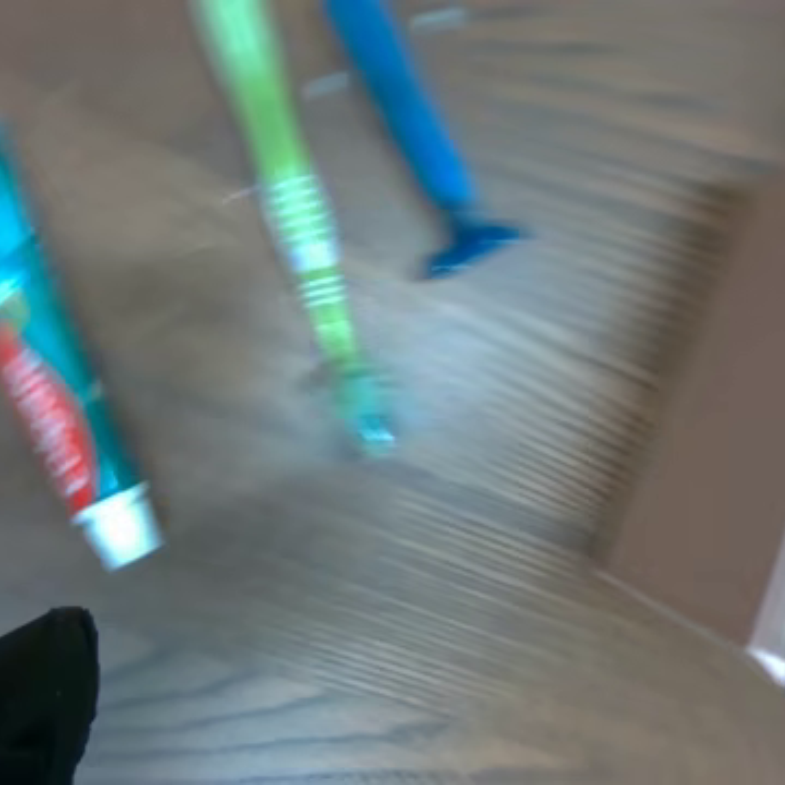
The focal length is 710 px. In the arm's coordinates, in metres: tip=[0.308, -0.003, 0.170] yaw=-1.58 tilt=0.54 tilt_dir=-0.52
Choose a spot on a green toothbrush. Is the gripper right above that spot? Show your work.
Green toothbrush: at (286, 197)
Where the gripper would land: (315, 484)
Gap right in the image ≈ -0.012 m
Gap up in the image ≈ 0.108 m
Image right, in the arm's axes = (cos(yaw), sin(yaw)) = (cos(-1.58), sin(-1.58)) = (-0.009, -1.000)
Image up, in the arm's axes = (-sin(yaw), cos(yaw)) = (1.000, -0.009)
Move = gap right × image right + gap up × image up = -0.012 × (-0.009, -1.000) + 0.108 × (1.000, -0.009) = (0.108, 0.011) m
New position = tip + move = (0.308, -0.003) + (0.108, 0.011) = (0.416, 0.008) m
Length of the move = √(0.108² + 0.011²) = 0.109 m
Lined up (within 0.02 m)? 0.109 ≥ 0.02, so no
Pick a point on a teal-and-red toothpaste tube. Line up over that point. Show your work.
Teal-and-red toothpaste tube: at (29, 358)
Where the gripper would land: (315, 484)
Gap right in the image ≈ -0.092 m
Gap up in the image ≈ 0.044 m
Image right, in the arm's axes = (cos(yaw), sin(yaw)) = (cos(-1.58), sin(-1.58)) = (-0.009, -1.000)
Image up, in the arm's axes = (-sin(yaw), cos(yaw)) = (1.000, -0.009)
Move = gap right × image right + gap up × image up = -0.092 × (-0.009, -1.000) + 0.044 × (1.000, -0.009) = (0.045, 0.092) m
New position = tip + move = (0.308, -0.003) + (0.045, 0.092) = (0.353, 0.089) m
Length of the move = √(0.045² + 0.092²) = 0.102 m
Lined up already (within 0.02 m)? 0.102 ≥ 0.02, so no
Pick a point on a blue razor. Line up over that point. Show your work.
Blue razor: at (415, 131)
Where the gripper would land: (315, 484)
Gap right in the image ≈ 0.037 m
Gap up in the image ≈ 0.137 m
Image right, in the arm's axes = (cos(yaw), sin(yaw)) = (cos(-1.58), sin(-1.58)) = (-0.009, -1.000)
Image up, in the arm's axes = (-sin(yaw), cos(yaw)) = (1.000, -0.009)
Move = gap right × image right + gap up × image up = 0.037 × (-0.009, -1.000) + 0.137 × (1.000, -0.009) = (0.137, -0.038) m
New position = tip + move = (0.308, -0.003) + (0.137, -0.038) = (0.445, -0.041) m
Length of the move = √(0.137² + (-0.038)²) = 0.142 m
Lined up already (within 0.02 m)? 0.142 ≥ 0.02, so no
